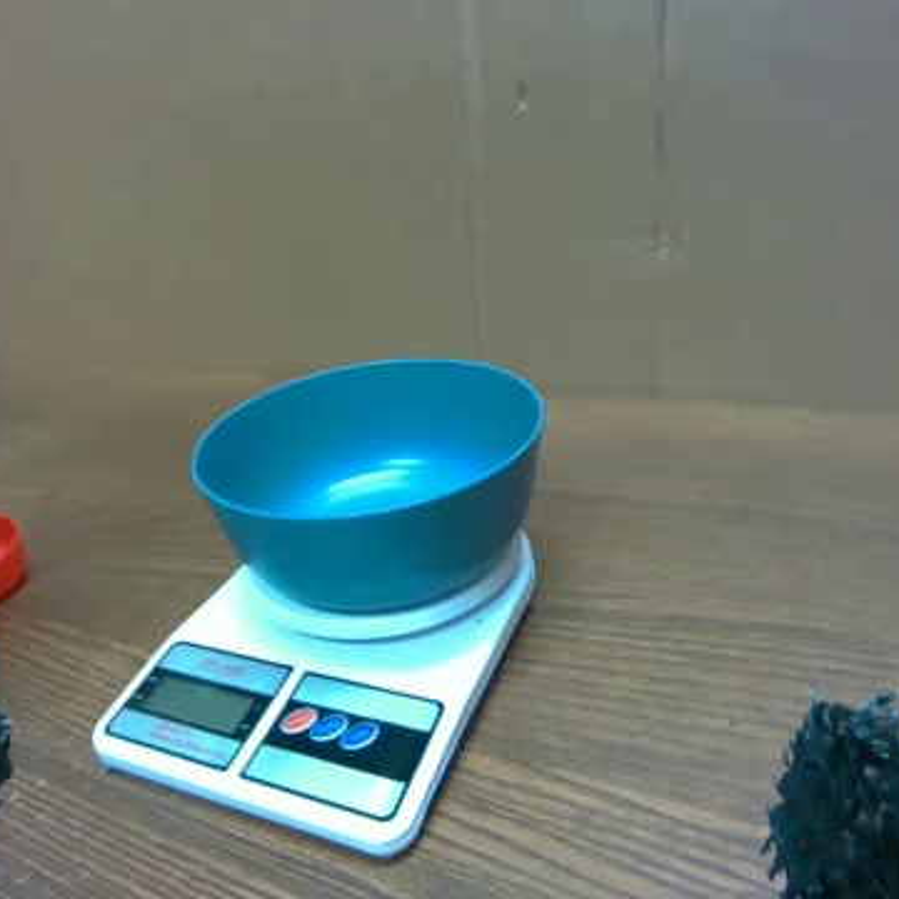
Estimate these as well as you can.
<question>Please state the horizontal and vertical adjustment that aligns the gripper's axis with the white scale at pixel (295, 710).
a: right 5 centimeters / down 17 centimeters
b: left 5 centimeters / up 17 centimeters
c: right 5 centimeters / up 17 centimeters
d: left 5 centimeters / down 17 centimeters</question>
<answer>d</answer>
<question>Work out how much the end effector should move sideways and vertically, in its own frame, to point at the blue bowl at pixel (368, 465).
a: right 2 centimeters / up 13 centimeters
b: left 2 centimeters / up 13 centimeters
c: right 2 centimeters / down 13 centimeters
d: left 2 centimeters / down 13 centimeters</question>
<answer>d</answer>
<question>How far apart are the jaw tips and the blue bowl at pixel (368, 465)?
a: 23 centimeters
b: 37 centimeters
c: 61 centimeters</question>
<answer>b</answer>
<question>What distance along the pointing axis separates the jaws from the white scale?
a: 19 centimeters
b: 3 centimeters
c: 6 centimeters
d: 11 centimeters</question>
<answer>a</answer>
